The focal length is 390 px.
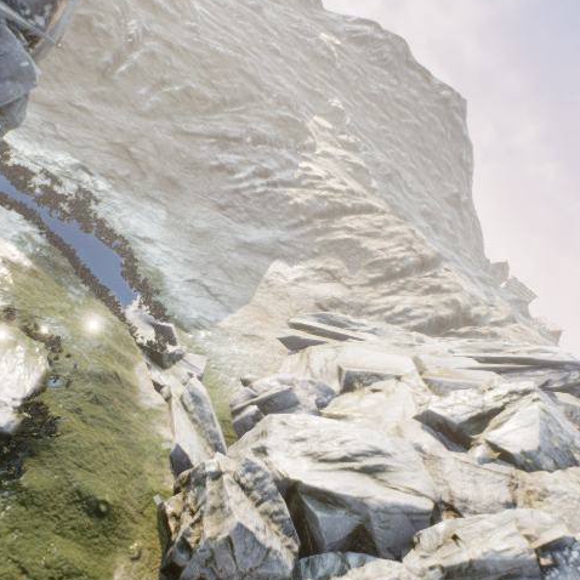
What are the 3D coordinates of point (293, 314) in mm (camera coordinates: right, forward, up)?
(151, 27089, -1807)

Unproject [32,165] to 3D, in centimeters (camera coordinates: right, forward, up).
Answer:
(-1409, 2088, 673)

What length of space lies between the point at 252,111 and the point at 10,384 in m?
43.6

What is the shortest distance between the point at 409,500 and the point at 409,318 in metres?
23.0

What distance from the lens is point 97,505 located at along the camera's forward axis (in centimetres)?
818

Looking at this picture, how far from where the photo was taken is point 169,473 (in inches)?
430

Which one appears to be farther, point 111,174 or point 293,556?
point 111,174

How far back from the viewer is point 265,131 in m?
44.5

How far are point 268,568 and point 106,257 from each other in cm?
1621

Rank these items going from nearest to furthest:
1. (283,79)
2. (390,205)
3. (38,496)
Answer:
(38,496), (390,205), (283,79)

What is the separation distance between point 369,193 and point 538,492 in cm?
4523

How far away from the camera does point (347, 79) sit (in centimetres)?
8382

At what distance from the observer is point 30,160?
69.3ft

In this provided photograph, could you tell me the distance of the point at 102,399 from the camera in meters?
10.6

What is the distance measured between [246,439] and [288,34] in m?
81.1

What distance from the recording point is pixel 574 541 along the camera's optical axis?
9358mm

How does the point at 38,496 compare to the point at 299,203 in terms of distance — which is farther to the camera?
the point at 299,203

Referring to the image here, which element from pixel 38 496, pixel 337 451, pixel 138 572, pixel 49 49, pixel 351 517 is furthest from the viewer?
pixel 49 49

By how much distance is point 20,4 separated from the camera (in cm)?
1373

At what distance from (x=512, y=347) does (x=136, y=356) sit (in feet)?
71.0

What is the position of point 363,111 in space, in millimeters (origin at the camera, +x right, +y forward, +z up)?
(14361, 81012, 35367)

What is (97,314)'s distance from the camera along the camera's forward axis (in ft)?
45.9

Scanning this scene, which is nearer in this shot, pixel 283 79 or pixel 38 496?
pixel 38 496
